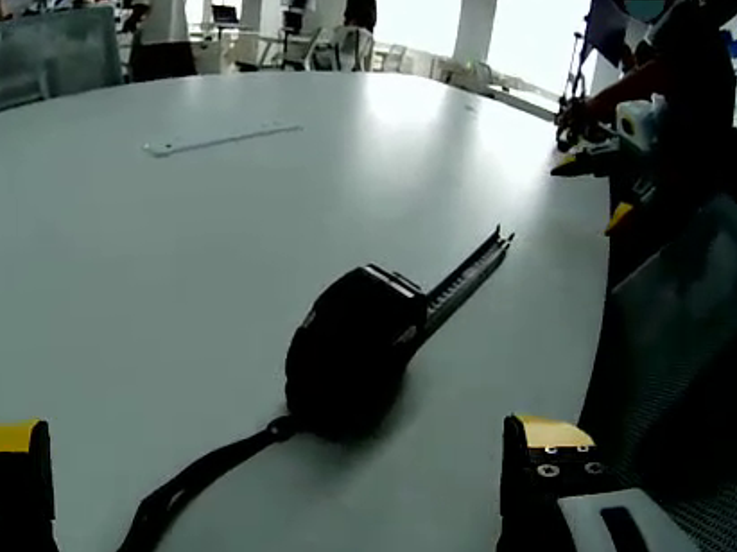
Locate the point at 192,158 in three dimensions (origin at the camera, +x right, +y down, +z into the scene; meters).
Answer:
(-0.227, -0.152, 0.441)

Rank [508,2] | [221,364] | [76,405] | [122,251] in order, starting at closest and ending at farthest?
[76,405]
[221,364]
[122,251]
[508,2]

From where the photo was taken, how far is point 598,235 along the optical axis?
1.725 feet

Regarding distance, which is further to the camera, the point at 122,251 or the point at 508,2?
the point at 508,2

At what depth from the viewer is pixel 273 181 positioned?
42.9 cm

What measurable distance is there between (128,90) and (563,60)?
502.5 cm

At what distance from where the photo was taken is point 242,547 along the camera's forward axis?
0.141 metres

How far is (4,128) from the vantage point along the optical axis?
429mm

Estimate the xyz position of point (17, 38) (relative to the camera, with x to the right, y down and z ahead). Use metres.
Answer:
(-0.893, -0.611, 0.516)

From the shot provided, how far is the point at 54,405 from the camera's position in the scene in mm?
157

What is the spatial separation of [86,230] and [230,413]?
0.235 metres

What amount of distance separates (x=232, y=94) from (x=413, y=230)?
620 mm

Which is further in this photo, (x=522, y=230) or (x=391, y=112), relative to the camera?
(x=391, y=112)

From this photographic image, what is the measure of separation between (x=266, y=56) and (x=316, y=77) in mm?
3754

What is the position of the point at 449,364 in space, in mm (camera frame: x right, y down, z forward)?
(59, 64, 267)

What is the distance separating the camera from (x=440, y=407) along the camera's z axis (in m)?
0.236

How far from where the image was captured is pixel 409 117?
2.770ft

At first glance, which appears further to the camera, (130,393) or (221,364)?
(221,364)

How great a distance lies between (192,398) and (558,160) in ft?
3.165

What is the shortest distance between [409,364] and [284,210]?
21.2 centimetres

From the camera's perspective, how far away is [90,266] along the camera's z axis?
0.822 feet

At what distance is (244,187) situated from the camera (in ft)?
1.331

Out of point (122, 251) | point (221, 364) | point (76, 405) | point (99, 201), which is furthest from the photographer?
point (99, 201)
